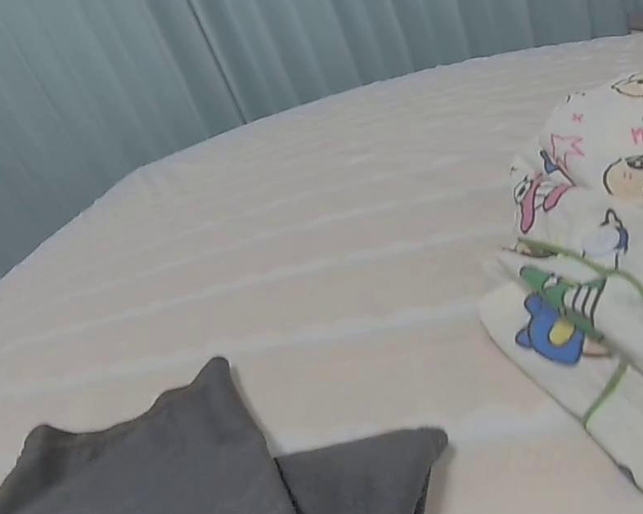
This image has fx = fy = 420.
nearest pick (point x=397, y=234, point x=406, y=201) ... point x=397, y=234
nearest pick (point x=590, y=220, point x=568, y=175) ... point x=590, y=220
nearest pick (point x=456, y=490, point x=302, y=51) ... point x=456, y=490
